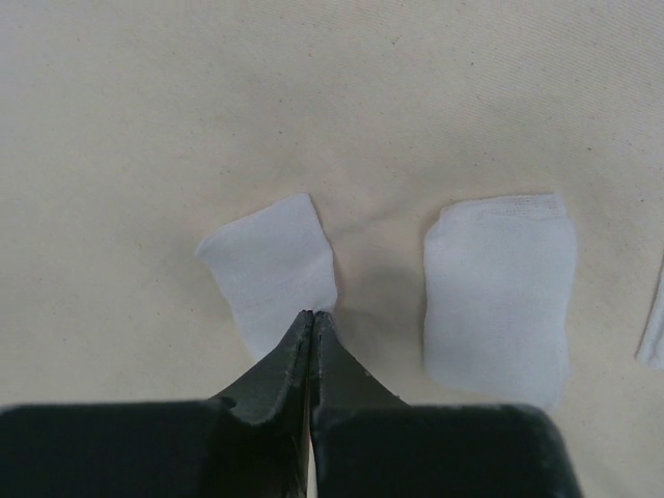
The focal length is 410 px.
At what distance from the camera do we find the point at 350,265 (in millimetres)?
149

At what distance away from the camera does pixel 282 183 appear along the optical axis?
0.143 meters

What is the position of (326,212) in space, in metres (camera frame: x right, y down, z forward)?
(-0.004, -0.014, 0.144)

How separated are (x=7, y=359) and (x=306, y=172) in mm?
164

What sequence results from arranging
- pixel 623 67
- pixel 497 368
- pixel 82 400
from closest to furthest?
pixel 623 67 < pixel 497 368 < pixel 82 400

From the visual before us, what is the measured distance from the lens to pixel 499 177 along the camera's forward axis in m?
0.134

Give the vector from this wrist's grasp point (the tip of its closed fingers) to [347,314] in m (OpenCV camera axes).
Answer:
(0.011, -0.001, 0.007)

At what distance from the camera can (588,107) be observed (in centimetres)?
12.4

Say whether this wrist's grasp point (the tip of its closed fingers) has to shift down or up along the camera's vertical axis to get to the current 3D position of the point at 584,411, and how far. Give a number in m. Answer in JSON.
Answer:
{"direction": "down", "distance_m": 0.037}

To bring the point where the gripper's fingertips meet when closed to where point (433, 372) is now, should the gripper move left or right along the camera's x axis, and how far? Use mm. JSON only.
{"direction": "right", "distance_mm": 45}

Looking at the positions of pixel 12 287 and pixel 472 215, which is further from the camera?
pixel 12 287

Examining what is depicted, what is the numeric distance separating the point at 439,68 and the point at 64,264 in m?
0.161

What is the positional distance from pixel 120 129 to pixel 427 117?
108 millimetres

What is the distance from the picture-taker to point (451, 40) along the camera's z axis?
0.123m

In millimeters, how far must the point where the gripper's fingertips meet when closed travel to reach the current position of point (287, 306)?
15

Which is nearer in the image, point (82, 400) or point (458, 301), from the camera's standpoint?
point (458, 301)

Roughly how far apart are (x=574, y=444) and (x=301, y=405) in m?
0.143

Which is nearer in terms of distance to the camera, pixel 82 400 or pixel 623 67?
pixel 623 67

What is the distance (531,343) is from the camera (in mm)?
149

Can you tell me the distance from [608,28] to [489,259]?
77mm

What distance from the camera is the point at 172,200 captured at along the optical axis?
0.150 metres

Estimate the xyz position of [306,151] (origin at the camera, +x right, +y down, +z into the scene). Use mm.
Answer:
(-11, -34, 138)

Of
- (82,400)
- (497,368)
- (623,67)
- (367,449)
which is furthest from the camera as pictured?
(82,400)

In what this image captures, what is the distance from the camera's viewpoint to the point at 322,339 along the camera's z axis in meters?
0.114

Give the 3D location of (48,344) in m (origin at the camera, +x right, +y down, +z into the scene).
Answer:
(-0.128, 0.041, 0.177)

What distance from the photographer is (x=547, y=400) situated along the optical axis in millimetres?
155

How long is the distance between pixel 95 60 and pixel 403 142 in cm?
10.9
